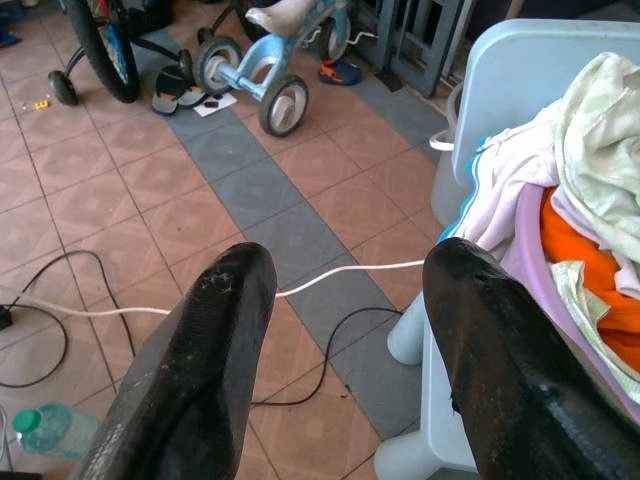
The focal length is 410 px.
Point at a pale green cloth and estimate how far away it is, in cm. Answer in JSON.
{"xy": [598, 119], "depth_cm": 27.8}
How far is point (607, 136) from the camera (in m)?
0.276
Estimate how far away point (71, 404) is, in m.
0.815
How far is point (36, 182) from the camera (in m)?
1.076
